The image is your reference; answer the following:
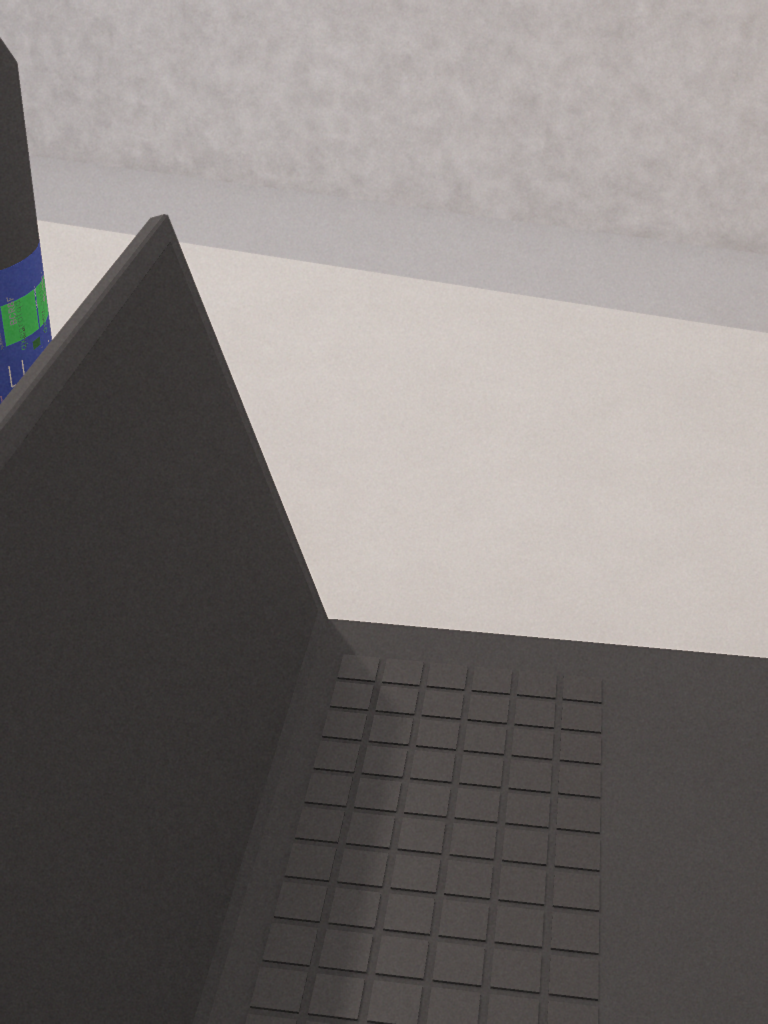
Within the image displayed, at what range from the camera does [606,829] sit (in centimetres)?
52.5

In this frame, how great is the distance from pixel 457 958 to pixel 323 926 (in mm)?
47

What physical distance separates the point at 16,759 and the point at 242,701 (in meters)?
0.159

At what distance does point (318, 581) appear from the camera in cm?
68.2

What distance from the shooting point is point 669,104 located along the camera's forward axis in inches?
139.06

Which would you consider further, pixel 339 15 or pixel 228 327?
pixel 339 15

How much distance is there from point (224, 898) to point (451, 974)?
3.16 inches

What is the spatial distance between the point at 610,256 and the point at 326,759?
3204 millimetres

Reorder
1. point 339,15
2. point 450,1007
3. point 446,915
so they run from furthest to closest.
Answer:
point 339,15
point 446,915
point 450,1007

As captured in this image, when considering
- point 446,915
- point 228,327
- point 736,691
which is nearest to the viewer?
point 446,915

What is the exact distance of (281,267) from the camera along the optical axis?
102.1 cm

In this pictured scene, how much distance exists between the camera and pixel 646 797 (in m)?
0.539

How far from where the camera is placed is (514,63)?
361.7 cm

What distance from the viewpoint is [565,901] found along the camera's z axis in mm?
493

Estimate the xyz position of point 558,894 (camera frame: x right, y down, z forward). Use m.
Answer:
(0.061, 0.134, 0.496)

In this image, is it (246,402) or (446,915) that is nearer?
(446,915)

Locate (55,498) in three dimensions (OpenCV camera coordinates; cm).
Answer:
(-9.7, -0.4, 41.9)

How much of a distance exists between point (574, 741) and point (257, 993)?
17.1 cm

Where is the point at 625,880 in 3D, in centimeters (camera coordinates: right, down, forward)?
(8.6, 13.1, 50.3)

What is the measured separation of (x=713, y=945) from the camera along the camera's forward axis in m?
0.478

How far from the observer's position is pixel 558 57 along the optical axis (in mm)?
3570

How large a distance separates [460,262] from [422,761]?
3103 millimetres
